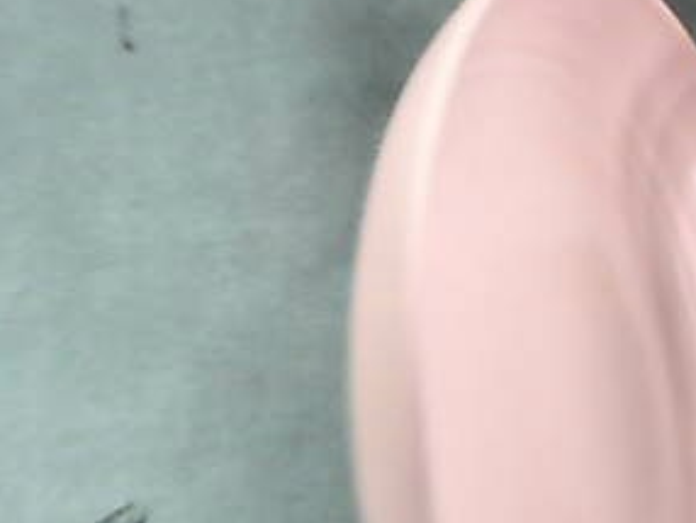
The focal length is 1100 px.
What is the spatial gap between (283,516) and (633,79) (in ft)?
0.562

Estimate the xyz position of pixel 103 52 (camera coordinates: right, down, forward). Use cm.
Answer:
(-8.1, -7.0, 38.1)

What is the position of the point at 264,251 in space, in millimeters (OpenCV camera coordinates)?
(-27, -3, 360)

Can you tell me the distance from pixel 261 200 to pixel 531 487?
0.548 feet

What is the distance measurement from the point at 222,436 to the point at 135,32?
13.8 cm

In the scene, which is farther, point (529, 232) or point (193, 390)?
point (193, 390)

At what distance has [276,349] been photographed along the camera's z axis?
354 mm

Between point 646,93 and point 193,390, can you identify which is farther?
point 193,390

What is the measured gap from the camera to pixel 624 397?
0.862 feet

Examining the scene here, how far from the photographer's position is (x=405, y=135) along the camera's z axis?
0.184 m

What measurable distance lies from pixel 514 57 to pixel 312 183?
0.148 m

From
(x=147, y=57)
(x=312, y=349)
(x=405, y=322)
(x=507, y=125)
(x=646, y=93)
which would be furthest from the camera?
(x=147, y=57)

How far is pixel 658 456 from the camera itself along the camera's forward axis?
0.269 m

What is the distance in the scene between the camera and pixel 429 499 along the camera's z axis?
0.159 meters

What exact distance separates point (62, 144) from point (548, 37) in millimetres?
200

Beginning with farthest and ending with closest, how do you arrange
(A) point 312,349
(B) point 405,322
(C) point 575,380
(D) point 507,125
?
(A) point 312,349, (C) point 575,380, (D) point 507,125, (B) point 405,322

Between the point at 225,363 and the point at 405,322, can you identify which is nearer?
the point at 405,322

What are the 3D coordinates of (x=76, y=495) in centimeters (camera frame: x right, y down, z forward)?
(-8.4, 7.3, 35.7)

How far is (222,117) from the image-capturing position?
37.0 cm

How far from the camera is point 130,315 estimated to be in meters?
0.364

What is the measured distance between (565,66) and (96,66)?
0.192 m

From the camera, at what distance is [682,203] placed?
288 mm

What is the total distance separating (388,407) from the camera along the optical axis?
16.6 cm
